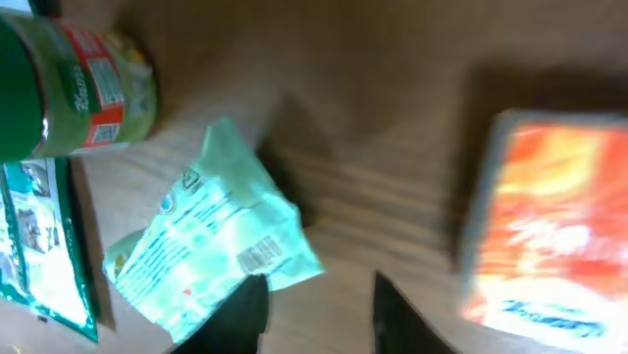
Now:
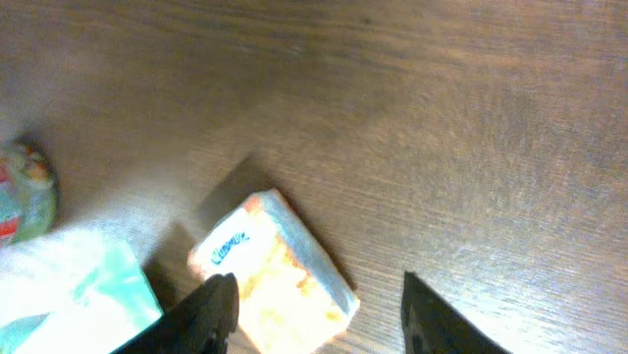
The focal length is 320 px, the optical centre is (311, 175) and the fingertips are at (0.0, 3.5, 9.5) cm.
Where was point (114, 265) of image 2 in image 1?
[220, 139]
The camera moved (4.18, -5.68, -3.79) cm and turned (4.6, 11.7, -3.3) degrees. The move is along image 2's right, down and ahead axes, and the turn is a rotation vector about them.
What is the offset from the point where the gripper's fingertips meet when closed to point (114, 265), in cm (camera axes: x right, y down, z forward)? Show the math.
In image 1: (220, 139)
Lens distortion: small
Without the rotation = (220, 139) rotated by (-4.6, -11.7, 3.3) degrees = (147, 155)
Disparity in y = 155 - 265 = -110 px
Pixels from centre = 155 - 175 = -20 px
Depth = (focal length * move down - pixels from centre * move ahead) / disparity = (320 * (-5.68) - (-20) * (-3.79)) / (-110) = (-1817.6 - 75.8) / (-110) = -1893.4 / (-110) = 17.2 cm
Right of the camera ≈ -10.7 cm
Down from the camera ≈ 4.9 cm
Offset = (right, down, depth) - fingertips = (-10.7, 4.9, 17.2) - (0.0, 3.5, 9.5) = (-10.7, 1.4, 7.7) cm
Between the fingers? no
